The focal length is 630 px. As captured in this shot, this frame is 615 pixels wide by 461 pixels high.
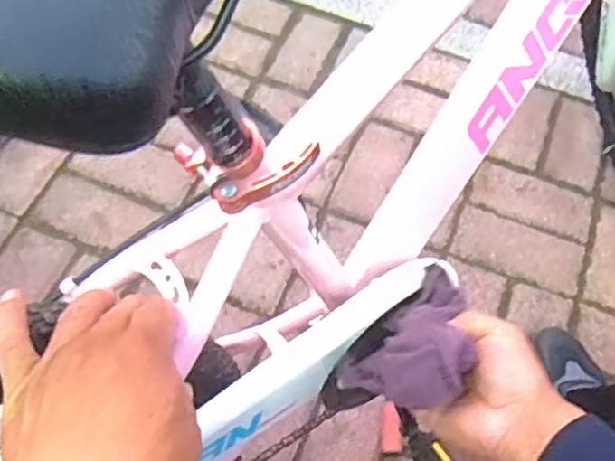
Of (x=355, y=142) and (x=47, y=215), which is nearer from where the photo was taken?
(x=47, y=215)

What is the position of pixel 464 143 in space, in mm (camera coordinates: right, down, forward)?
(130, -73, 524)

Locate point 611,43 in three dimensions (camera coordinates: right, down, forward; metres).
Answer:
(0.347, -0.213, 0.718)

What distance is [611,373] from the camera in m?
0.87

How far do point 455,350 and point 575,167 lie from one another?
70.6 cm

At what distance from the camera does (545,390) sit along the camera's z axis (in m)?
0.45

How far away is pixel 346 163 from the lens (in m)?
1.02

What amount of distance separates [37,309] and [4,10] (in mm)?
214

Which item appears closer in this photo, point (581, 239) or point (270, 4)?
point (581, 239)

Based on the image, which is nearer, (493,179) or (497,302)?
(497,302)

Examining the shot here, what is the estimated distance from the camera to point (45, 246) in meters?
0.90

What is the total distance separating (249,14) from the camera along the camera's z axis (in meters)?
1.14

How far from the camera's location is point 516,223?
984 mm

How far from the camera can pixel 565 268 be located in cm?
94.7

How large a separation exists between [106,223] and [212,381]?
518 millimetres

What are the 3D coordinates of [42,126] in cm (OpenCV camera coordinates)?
(-8.8, -3.5, 21.0)

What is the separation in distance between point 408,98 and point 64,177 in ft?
1.87

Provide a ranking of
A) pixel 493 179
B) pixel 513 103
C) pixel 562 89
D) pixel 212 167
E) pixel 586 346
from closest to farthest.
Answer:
1. pixel 212 167
2. pixel 513 103
3. pixel 586 346
4. pixel 493 179
5. pixel 562 89

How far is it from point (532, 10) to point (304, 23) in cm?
73.1

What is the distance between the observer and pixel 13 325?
0.33m

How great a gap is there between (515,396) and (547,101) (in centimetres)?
78.3

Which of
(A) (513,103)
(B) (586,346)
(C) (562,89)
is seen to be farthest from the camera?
(C) (562,89)

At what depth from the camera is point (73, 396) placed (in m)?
0.29
